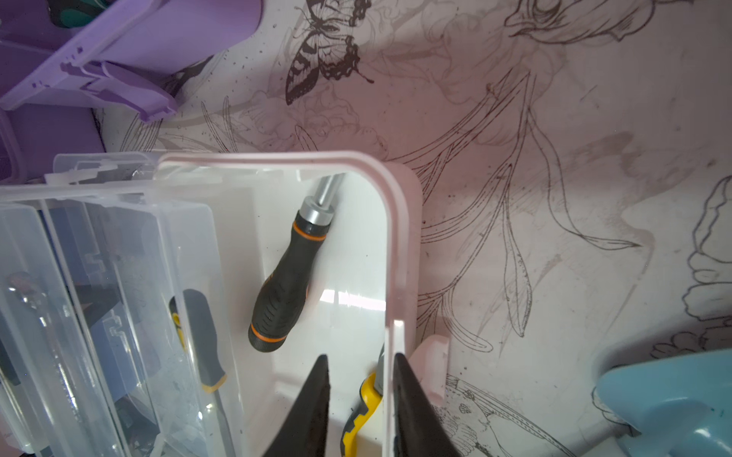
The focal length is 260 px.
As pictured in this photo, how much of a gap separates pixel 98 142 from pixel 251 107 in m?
0.243

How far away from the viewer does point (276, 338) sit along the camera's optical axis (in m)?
0.187

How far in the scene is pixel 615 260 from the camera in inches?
4.98

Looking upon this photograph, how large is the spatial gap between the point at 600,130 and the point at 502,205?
5.0cm

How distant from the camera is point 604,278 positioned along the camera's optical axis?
13.0 cm

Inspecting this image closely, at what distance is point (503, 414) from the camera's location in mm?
170

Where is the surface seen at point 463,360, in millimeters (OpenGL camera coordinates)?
(70, -86, -173)

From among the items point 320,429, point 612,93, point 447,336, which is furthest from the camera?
point 447,336

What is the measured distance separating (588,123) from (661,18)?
0.040 m

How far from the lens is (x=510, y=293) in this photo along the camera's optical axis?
0.493 feet

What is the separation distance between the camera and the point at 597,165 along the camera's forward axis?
12.1 centimetres

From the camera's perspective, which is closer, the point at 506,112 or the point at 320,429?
the point at 320,429

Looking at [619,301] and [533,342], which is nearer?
[619,301]

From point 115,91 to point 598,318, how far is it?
361 millimetres

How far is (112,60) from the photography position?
0.178 meters

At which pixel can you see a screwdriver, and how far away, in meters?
(285,285), 0.176 meters

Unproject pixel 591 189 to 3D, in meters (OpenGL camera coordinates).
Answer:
(0.112, 0.015, -0.124)

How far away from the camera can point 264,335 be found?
0.184m
